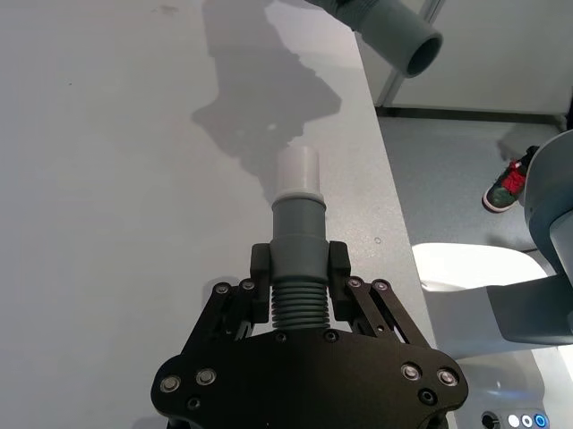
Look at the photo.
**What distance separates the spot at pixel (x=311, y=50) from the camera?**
36.2 cm

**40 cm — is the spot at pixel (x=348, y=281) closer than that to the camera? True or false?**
true

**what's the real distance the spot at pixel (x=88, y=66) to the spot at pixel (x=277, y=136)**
16.6 cm

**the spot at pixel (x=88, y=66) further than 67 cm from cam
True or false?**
false

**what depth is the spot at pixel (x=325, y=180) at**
28.7 cm

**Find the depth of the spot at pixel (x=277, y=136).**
29.7 cm

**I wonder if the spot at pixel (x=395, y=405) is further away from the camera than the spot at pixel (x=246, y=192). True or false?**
false

